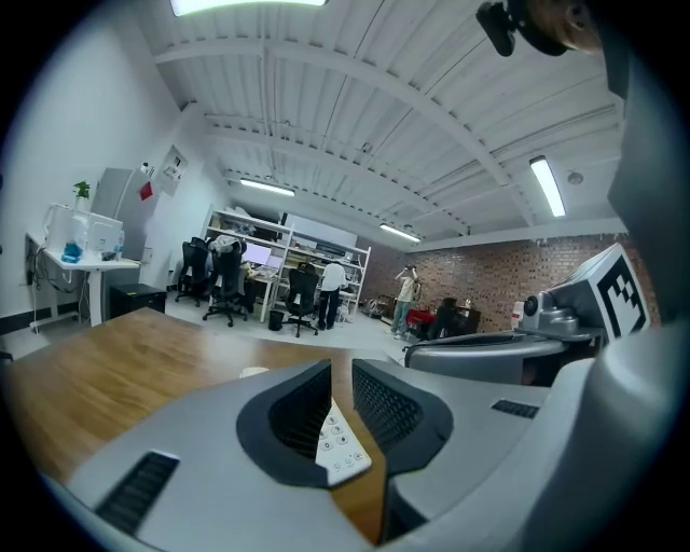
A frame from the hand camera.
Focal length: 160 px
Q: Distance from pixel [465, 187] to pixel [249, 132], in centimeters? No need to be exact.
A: 342 cm
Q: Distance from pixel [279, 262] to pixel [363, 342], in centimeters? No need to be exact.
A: 206 cm
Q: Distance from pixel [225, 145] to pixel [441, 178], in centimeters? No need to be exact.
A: 367 cm
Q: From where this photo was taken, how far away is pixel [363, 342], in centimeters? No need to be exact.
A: 270 cm
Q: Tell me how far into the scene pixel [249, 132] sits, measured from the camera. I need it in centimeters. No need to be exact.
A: 179 cm
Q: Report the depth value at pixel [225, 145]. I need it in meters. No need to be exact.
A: 2.07 m
